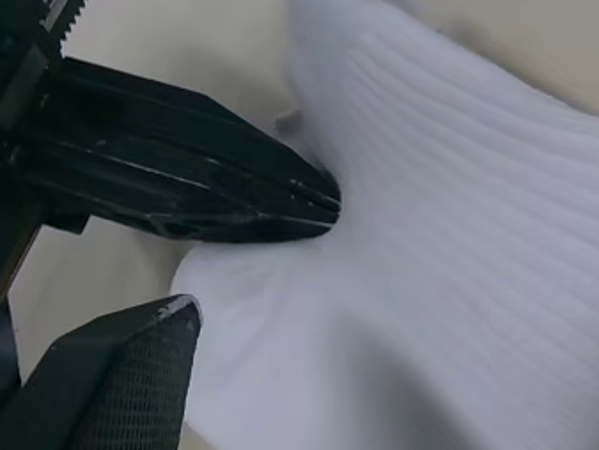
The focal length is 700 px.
What is the depth value of point column 534, row 225 in cm? Leave out the unit.
9.6

Point column 523, row 309 from point column 553, row 116, distance in cm? Leave out the unit.
3.0

Which sits further from the lens, point column 181, row 108 or point column 523, row 309?
point column 181, row 108

